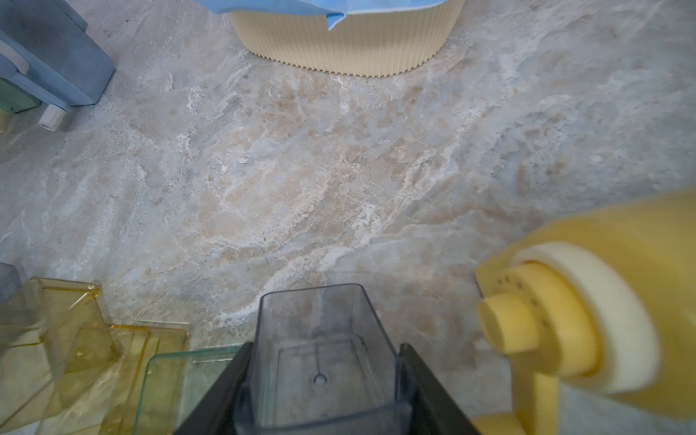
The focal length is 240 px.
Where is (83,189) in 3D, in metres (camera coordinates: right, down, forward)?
(-0.210, -0.022, 0.205)

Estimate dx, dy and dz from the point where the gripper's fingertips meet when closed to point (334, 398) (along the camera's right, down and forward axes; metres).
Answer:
(0.000, 0.034, 0.027)

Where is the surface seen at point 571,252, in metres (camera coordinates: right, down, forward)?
(0.062, 0.008, 0.063)

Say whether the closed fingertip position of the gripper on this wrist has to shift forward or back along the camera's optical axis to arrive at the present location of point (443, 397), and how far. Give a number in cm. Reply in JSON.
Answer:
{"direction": "back", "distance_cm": 2.9}

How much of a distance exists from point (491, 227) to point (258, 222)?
0.475ft

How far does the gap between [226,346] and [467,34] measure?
10.73 inches

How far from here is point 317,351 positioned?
131 mm

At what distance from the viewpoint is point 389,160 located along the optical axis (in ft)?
0.55

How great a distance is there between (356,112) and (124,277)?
19.9 cm

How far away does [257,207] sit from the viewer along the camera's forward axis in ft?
0.56

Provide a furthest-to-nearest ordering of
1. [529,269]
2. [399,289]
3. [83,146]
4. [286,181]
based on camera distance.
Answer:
1. [83,146]
2. [286,181]
3. [399,289]
4. [529,269]

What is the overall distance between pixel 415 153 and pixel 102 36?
392mm

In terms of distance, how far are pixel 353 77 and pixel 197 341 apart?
8.20 inches

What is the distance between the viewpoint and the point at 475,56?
186 mm

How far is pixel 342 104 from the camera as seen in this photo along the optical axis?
0.629 feet

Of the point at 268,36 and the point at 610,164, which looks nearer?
the point at 610,164

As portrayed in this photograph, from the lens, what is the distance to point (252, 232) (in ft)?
0.54

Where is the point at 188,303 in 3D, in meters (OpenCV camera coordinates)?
(-0.091, 0.050, 0.154)

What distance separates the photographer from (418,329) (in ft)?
0.42

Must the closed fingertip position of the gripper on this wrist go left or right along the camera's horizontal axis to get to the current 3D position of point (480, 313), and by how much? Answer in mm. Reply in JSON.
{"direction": "right", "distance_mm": 45}

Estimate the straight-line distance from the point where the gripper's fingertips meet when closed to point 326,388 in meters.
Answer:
0.04

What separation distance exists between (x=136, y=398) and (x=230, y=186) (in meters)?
0.13

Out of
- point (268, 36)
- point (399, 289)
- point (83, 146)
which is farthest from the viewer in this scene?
point (83, 146)

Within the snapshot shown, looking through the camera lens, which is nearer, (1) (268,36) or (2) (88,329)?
(2) (88,329)

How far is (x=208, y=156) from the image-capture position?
195 millimetres

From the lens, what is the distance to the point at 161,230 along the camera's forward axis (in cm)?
17.7

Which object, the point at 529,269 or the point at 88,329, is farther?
the point at 88,329
